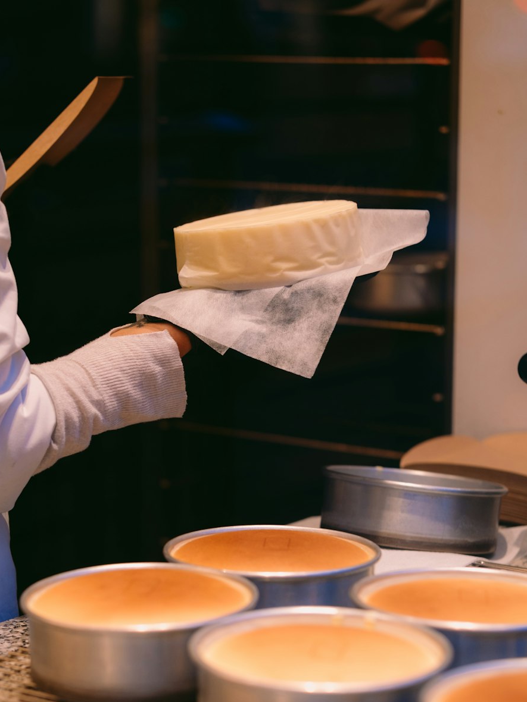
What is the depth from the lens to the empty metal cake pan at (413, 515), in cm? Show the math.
Opposite edges: (323, 500), (499, 520)
Actual span across the view ≈ 18.3 cm
Span in pixels = √((499 - 323)² + (520 - 500)²) = 177 px
Focal length ≈ 2150 px
Distance = focal length · actual span / span in pixels = 2150 · 18.3 / 177 = 222.3 cm
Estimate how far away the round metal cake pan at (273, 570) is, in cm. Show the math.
Opposite edges: (163, 554), (381, 554)
Actual span across the view ≈ 19.2 cm
Span in pixels = 381 - 163 = 218 px
Distance = focal length · actual span / span in pixels = 2150 · 19.2 / 218 = 189.4 cm
